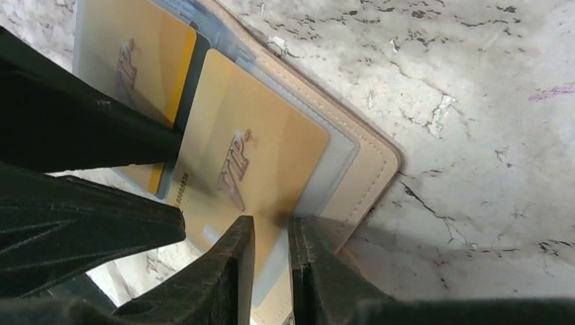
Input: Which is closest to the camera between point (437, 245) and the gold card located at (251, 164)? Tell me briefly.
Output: It looks like point (437, 245) is nearer.
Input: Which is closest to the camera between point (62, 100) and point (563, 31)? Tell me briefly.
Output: It looks like point (563, 31) is nearer.
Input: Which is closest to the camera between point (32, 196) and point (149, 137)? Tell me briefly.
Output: It looks like point (32, 196) is nearer.
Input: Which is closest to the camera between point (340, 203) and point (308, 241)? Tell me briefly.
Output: It looks like point (308, 241) is nearer.
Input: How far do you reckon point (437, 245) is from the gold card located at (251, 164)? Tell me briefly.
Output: Just about 6.9 centimeters.
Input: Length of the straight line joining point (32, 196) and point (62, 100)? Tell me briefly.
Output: They're about 4.3 centimeters apart.
